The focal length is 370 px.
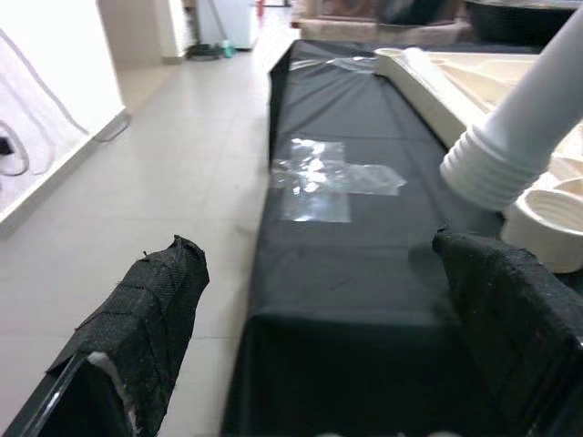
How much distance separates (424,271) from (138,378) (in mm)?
223

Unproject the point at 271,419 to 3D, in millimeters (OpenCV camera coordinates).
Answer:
(-14, 122, 225)

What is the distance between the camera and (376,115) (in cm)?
50.7

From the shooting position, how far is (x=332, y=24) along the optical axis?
1.173 metres

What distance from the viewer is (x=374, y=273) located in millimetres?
252

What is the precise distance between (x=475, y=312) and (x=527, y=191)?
0.226m

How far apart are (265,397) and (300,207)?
150 mm

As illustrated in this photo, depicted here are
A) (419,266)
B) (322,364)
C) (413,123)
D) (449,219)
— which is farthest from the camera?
(413,123)

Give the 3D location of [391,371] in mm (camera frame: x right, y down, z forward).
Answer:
(57, 91, 219)

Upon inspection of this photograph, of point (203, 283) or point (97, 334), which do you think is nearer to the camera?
point (97, 334)

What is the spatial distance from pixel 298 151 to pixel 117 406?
0.358 meters

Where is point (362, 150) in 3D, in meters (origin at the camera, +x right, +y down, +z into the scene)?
(0.075, -0.076, 0.412)

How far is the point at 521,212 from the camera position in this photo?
0.850ft

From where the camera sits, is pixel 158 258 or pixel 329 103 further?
pixel 329 103

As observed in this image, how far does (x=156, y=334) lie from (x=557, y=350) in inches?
2.79

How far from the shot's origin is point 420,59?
1.972 feet

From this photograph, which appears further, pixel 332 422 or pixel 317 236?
pixel 317 236

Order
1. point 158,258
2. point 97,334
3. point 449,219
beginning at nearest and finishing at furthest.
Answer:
point 97,334, point 158,258, point 449,219

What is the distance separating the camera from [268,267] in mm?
252

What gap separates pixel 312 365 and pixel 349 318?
3.6 cm

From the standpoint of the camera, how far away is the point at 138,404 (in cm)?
6.7

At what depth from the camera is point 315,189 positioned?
0.337m

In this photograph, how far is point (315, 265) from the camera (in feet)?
0.841
